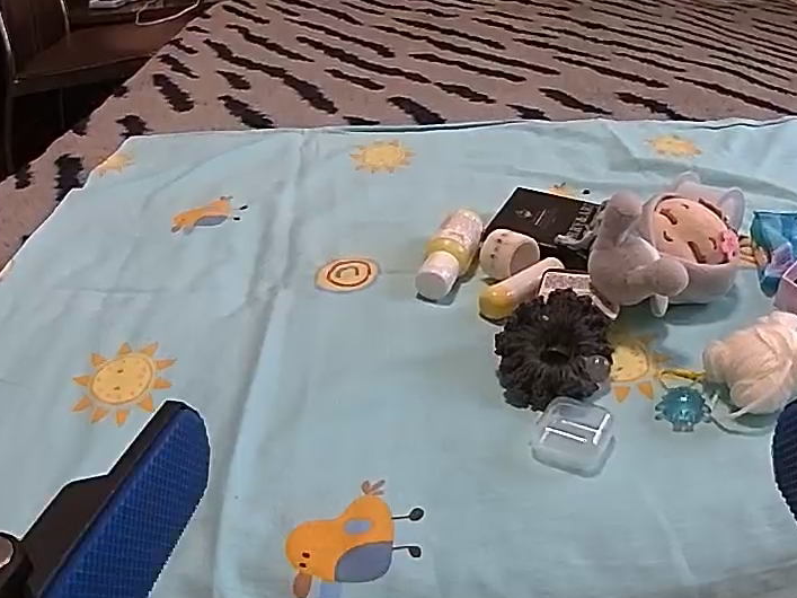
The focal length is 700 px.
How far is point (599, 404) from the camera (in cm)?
35.4
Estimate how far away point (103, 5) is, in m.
1.62
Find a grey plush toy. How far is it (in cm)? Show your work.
Location: (629, 270)
Opposite edges: (599, 218), (663, 312)
Apparent size = √((663 − 599)² + (312 − 218)²) = 114 px
Physical size ≈ 6.7 cm
Depth = focal length × physical size / apparent size = 700 × 6.7 / 114 = 41.1 cm
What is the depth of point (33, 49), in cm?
136.2
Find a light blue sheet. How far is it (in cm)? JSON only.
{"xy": [541, 580], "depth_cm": 26.3}
